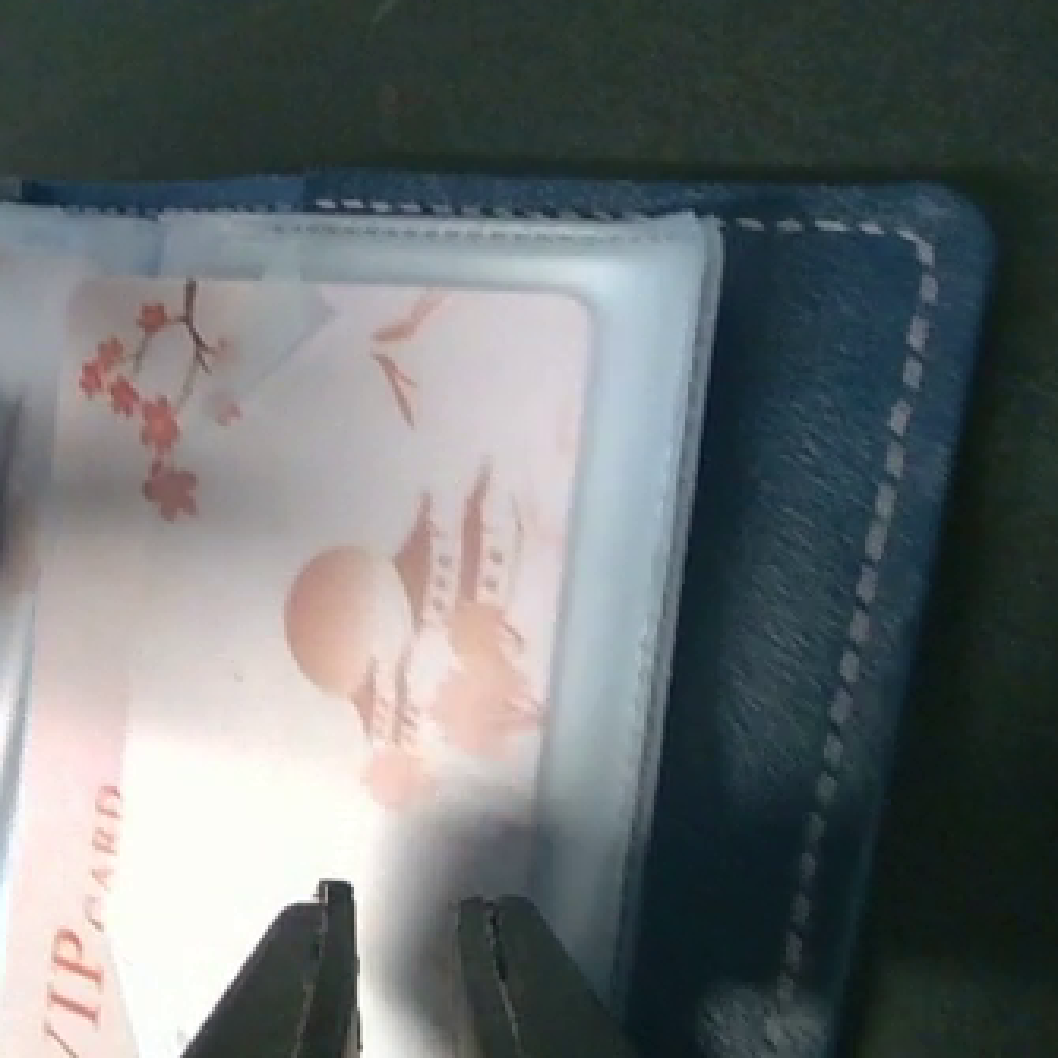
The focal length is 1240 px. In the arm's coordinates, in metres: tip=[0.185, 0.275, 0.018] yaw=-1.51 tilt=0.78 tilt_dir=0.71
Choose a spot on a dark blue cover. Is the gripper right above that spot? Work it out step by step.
Dark blue cover: at (851, 282)
Going straight down, the gripper lands at: (442, 956)
Gap right in the picture ≈ 0.033 m
Gap up in the picture ≈ 0.051 m
Picture right, in the arm's axes = (cos(yaw), sin(yaw)) = (cos(-1.51), sin(-1.51)) = (0.061, -0.998)
Picture up, in the arm's axes = (-sin(yaw), cos(yaw)) = (0.998, 0.061)
Move = gap right * picture right + gap up * picture up = 0.033 * (0.061, -0.998) + 0.051 * (0.998, 0.061) = (0.053, -0.030) m
Goal = tip + move = (0.185, 0.275) + (0.053, -0.030) = (0.238, 0.245) m
Length of the move = sqrt(0.053^2 + (-0.030)^2) = 0.061 m
Lined up (within 0.02 m)? 0.061 >= 0.02, so no
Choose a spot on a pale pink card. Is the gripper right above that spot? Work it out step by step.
Pale pink card: at (311, 484)
Going straight down, the gripper lands at: (442, 956)
Gap right in the picture ≈ -0.012 m
Gap up in the picture ≈ 0.040 m
Picture right, in the arm's axes = (cos(yaw), sin(yaw)) = (cos(-1.51), sin(-1.51)) = (0.061, -0.998)
Picture up, in the arm's axes = (-sin(yaw), cos(yaw)) = (0.998, 0.061)
Move = gap right * picture right + gap up * picture up = -0.012 * (0.061, -0.998) + 0.040 * (0.998, 0.061) = (0.039, 0.014) m
Goal = tip + move = (0.185, 0.275) + (0.039, 0.014) = (0.224, 0.289) m
Length of the move = sqrt(0.039^2 + 0.014^2) = 0.041 m
Lined up (within 0.02 m)? 0.041 >= 0.02, so no
